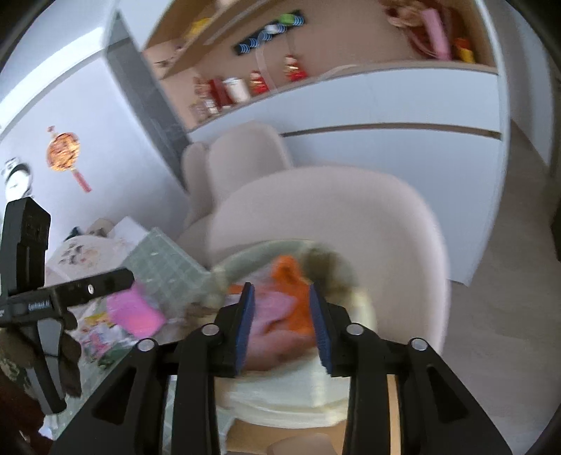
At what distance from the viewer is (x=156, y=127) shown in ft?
4.910

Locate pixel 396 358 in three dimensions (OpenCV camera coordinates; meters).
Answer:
(0.045, 0.048, 0.065)

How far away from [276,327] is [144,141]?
92.10 inches

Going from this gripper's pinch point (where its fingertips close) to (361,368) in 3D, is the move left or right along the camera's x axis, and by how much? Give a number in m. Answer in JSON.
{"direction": "right", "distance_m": 0.026}

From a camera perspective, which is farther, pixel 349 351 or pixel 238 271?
pixel 238 271

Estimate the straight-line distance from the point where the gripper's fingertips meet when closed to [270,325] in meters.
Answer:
0.121

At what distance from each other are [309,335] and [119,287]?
0.552 feet

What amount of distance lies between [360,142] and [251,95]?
2.437 ft

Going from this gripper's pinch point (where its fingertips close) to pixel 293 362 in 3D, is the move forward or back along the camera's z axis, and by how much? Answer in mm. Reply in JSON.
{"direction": "forward", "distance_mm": 24}

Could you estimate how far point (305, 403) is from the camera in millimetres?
156

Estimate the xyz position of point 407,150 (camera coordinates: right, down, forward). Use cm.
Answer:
(42.3, -28.2, 59.0)

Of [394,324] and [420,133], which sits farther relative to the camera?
[420,133]

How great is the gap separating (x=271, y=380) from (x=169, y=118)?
1751mm

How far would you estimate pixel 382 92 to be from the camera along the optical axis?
0.502 m

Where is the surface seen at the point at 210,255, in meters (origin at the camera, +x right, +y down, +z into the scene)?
(-0.123, 0.035, 0.366)

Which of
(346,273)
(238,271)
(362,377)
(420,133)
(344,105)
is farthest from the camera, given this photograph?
(344,105)

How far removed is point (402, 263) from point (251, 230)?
21.3 centimetres

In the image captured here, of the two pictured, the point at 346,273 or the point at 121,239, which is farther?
the point at 121,239

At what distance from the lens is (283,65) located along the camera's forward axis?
0.858 meters

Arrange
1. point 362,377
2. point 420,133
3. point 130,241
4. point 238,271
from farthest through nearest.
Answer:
point 130,241
point 420,133
point 238,271
point 362,377

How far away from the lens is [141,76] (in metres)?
1.072

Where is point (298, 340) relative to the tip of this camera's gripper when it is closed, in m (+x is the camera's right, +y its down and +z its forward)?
(0.014, 0.054, 0.042)

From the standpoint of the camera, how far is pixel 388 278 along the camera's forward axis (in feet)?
0.789

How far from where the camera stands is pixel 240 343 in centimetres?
8.0

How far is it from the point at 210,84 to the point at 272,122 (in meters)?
0.765

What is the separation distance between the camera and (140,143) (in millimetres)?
1746

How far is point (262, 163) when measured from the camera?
0.817 m
